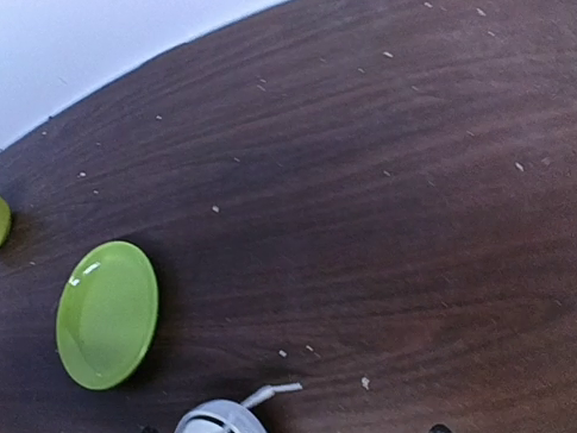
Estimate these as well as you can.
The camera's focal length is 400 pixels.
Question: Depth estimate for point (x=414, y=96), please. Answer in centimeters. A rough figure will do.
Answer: 33 cm.

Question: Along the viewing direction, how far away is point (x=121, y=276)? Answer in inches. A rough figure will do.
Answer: 15 in.

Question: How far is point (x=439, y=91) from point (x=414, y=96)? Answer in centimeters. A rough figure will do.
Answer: 2 cm.

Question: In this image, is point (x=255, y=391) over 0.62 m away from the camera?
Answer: Nope.

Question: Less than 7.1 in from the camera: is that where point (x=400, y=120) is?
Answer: Nope.

